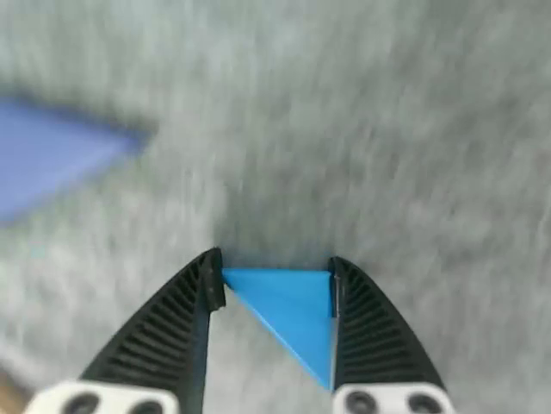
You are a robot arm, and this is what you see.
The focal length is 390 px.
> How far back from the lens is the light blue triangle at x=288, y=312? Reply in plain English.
I'd say 4.5 inches.
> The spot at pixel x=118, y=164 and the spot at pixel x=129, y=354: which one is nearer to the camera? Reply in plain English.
Going with the spot at pixel x=129, y=354.
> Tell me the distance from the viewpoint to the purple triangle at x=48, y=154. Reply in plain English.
Depth: 4.1 inches.
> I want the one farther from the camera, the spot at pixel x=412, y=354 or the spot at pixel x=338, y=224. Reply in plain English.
I think the spot at pixel x=338, y=224.
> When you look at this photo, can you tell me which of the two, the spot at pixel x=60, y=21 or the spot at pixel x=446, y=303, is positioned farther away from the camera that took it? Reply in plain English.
The spot at pixel x=446, y=303 lies farther out.
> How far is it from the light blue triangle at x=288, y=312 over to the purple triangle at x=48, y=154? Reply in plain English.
They're about 3.1 inches apart.
